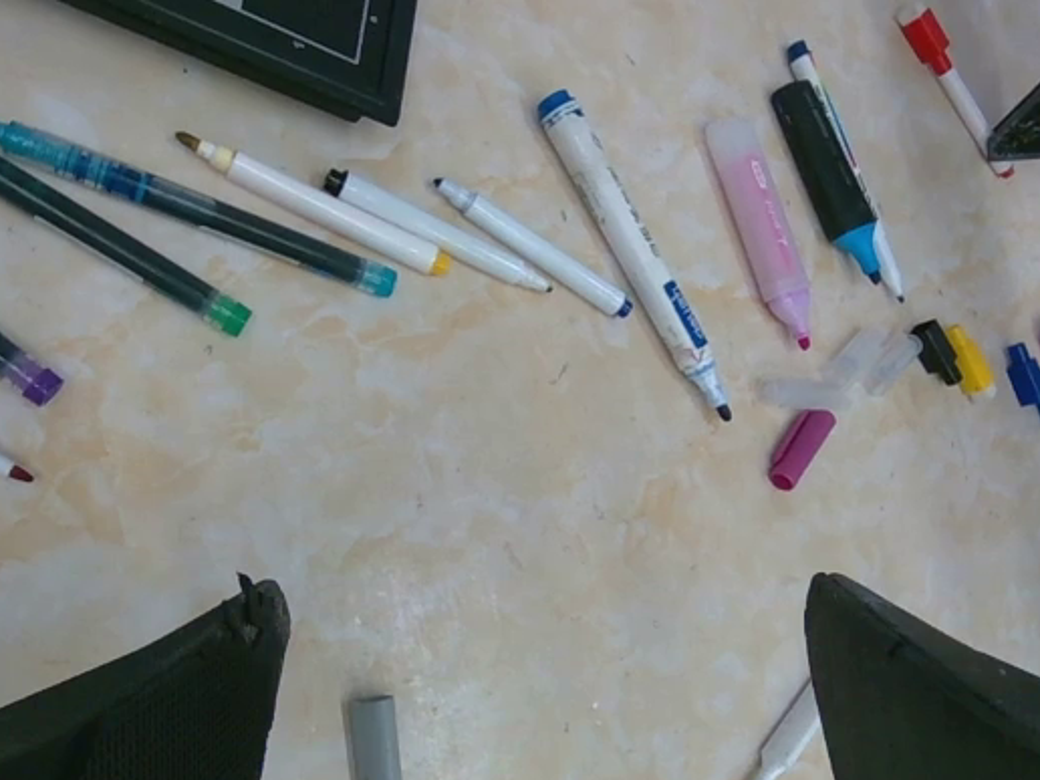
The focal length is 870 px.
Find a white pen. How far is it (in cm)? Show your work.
Position in the image: (482, 212)
Opposite edges: (434, 180), (628, 313)
Size in the image = √((628 − 434)² + (313 − 180)²) = 235 px
Actual size ≈ 8.4 cm
Depth = focal length × actual size ÷ size in the image = 870 × 8.4 ÷ 235 = 31.1 cm
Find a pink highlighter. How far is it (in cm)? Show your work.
Position in the image: (730, 136)
Opposite edges: (725, 120), (807, 347)
Size in the image = √((807 − 725)² + (347 − 120)²) = 241 px
Actual size ≈ 10.3 cm
Depth = focal length × actual size ÷ size in the image = 870 × 10.3 ÷ 241 = 37.2 cm
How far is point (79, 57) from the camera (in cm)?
24.4
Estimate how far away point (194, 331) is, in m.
0.250
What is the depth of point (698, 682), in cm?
32.6
